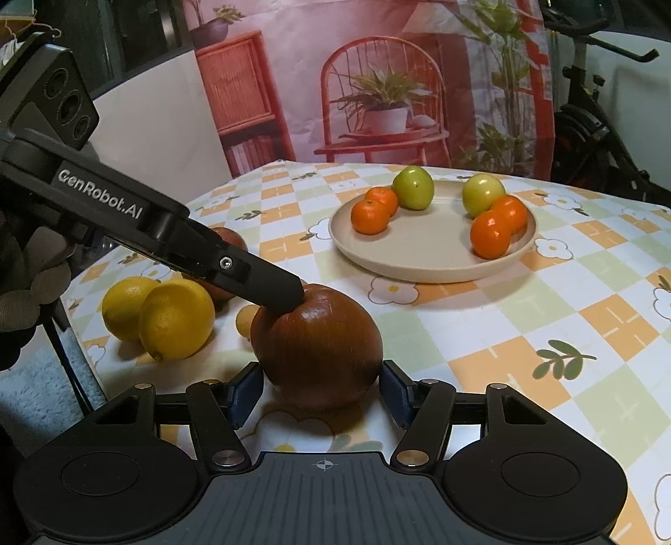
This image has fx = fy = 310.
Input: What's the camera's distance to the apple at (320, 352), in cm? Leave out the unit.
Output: 11.8
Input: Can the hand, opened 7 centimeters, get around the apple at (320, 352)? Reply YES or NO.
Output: YES
